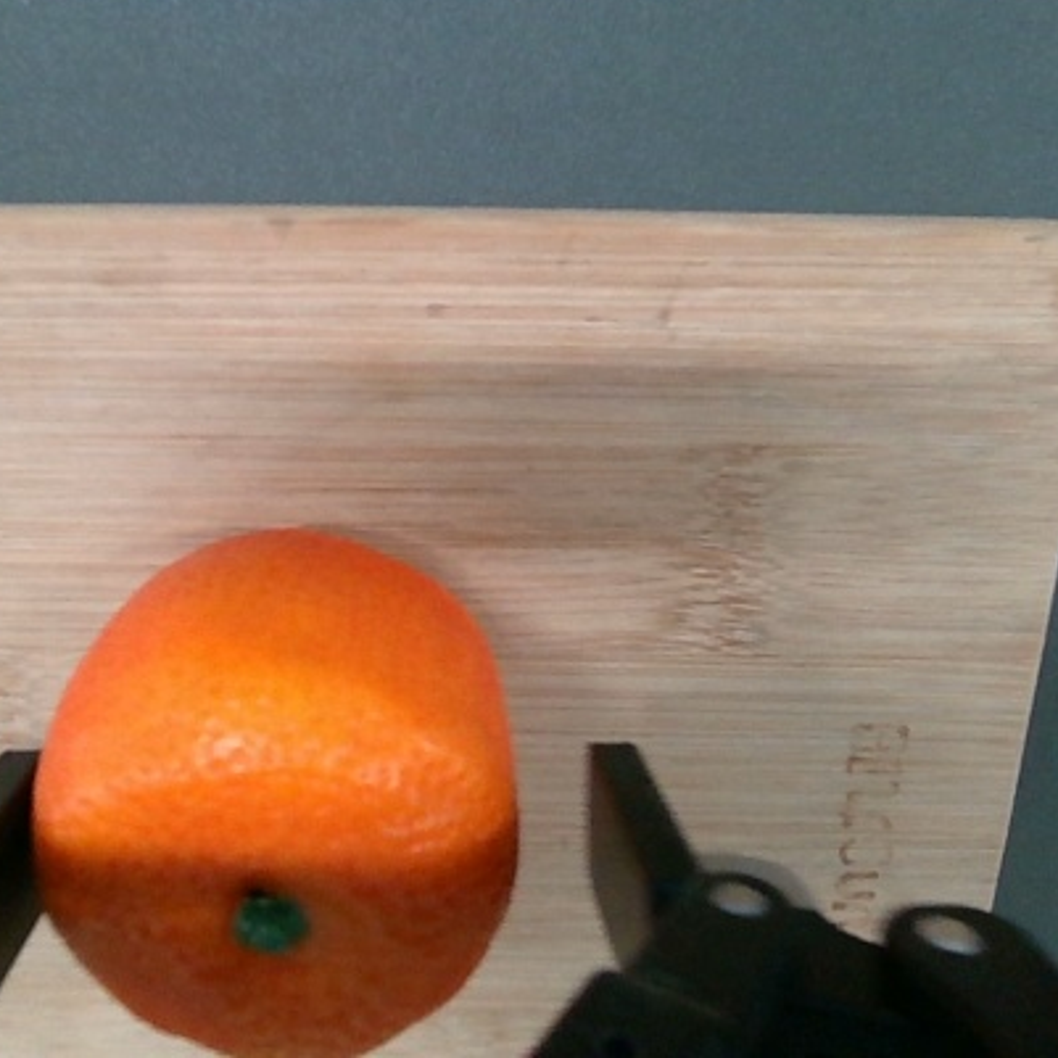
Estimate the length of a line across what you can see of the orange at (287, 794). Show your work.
Physical size ≈ 6.0 cm
Edges: (35, 794), (515, 794)
Size in pixels = 515 - 35 = 480 px
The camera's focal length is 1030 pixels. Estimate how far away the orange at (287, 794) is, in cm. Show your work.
Distance from the camera = focal length × physical size / size in pixels = 1030 × 6.0 / 480 = 12.9 cm
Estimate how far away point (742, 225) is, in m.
0.156
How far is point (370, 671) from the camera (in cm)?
12.8
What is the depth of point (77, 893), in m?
0.125
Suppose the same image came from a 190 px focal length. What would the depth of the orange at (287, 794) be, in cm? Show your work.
Distance from the camera = focal length × physical size / size in pixels = 190 × 6.0 / 480 = 2.4 cm
